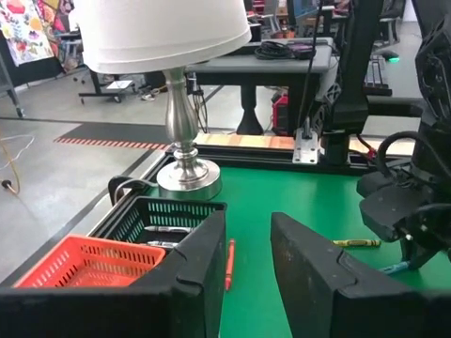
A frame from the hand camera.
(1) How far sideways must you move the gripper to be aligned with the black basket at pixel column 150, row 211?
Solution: left: 12.9 centimeters
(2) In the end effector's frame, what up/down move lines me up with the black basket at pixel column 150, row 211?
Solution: down: 18.0 centimeters
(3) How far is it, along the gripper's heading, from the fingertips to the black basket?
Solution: about 35.7 centimeters
